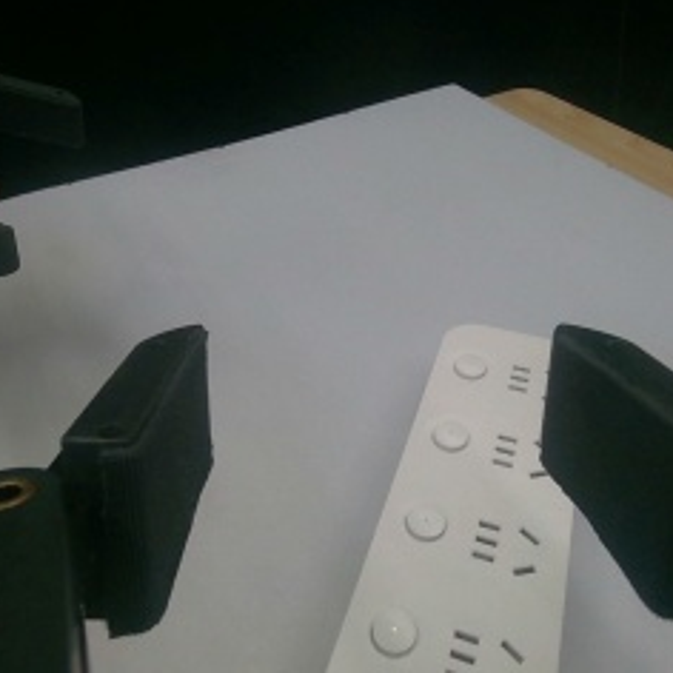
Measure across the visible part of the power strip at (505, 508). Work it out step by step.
Real size ≈ 6.7 cm
Edge pixels: (389, 497), (570, 515)
Size in the image = √((570 − 389)² + (515 − 497)²) = 182 px
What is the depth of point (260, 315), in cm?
37.0
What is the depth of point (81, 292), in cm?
39.1
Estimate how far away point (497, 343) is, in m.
0.299
